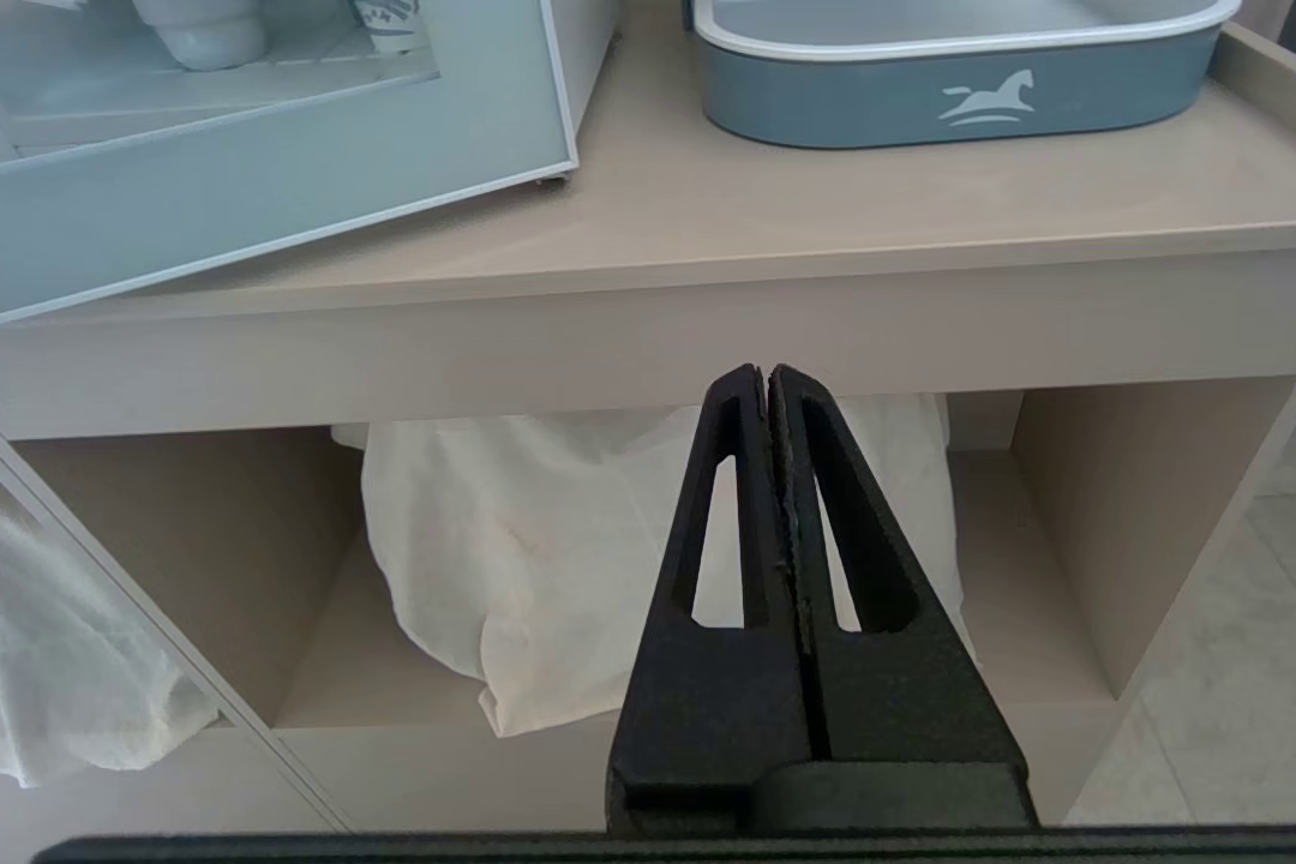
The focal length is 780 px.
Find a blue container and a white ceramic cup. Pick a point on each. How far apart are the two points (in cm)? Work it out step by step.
Blue container: pixel (834, 73), depth ~ 45.8 cm
White ceramic cup: pixel (215, 40), depth ~ 49.9 cm
Gap across the image ~ 39.5 cm
Depth gap = 49.9 - 45.8 = 4.1 cm
Total distance = sqrt(gap across the image**2 + depth gap**2) = sqrt(39.5**2 + 4.1**2) = 39.7 cm
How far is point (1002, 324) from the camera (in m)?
0.430
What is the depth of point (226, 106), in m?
0.474
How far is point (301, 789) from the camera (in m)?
0.850
